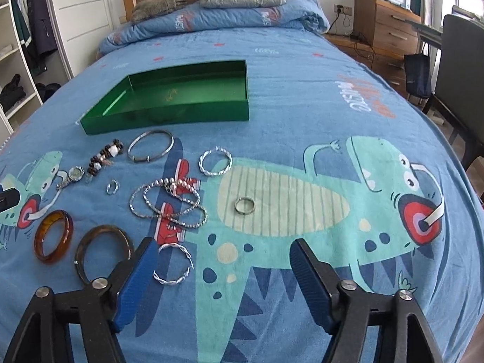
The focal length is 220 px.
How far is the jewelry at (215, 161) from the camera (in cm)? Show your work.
Physical span ≈ 4.1 cm
Opposite edges: (200, 169), (231, 155)
Span in the image = √((231 − 200)² + (169 − 155)²) = 34 px
Distance from the camera = focal length × physical span / span in the image = 220 × 4.1 / 34 = 26.5 cm
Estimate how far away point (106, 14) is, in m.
1.343
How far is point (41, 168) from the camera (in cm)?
30.9
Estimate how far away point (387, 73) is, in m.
1.191
